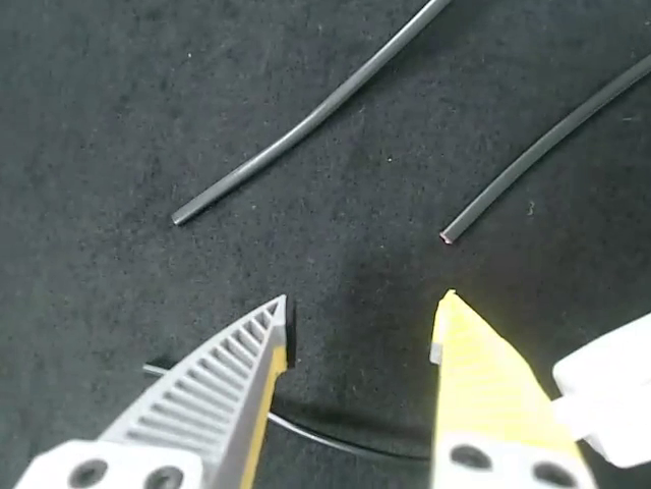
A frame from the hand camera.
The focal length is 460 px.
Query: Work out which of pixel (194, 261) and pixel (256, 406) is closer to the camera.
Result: Pixel (256, 406), I think.
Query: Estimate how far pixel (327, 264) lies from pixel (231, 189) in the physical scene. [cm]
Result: Somewhere around 4.0 centimeters.
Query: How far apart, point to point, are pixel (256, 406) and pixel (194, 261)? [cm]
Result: Straight line: 7.0 centimeters.
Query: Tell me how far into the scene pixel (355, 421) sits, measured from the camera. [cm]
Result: Close to 14.8 centimeters.
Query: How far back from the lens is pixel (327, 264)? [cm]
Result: It's 14.9 centimeters away.
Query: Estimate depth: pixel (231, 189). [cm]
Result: 15.2 centimeters, roughly.
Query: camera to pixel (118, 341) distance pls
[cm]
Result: The depth is 15.7 centimeters.
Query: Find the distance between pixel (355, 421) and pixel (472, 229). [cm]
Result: Just about 7.1 centimeters.
